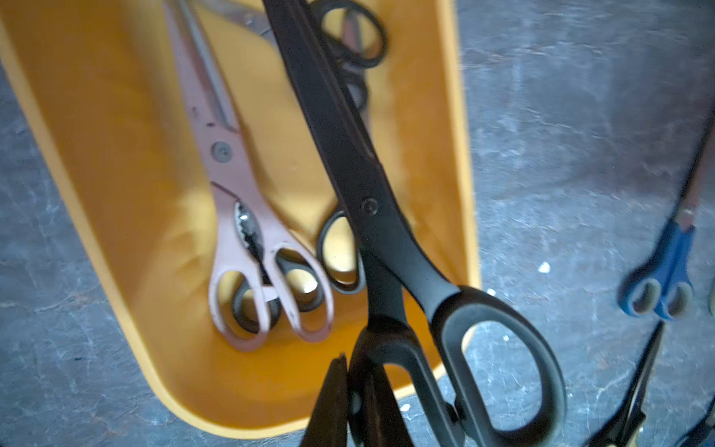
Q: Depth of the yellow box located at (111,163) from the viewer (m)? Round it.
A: 0.12 meters
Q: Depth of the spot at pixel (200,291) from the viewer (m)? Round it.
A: 0.16 meters
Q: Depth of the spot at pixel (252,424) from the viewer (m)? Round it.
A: 0.13 meters
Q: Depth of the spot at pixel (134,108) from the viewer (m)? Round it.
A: 0.14 meters
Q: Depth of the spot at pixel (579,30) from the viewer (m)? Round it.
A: 0.18 meters
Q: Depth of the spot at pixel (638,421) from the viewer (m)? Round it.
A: 0.25 meters
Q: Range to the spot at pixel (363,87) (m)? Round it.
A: 0.16 meters
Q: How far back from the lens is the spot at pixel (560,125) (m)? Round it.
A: 0.19 meters
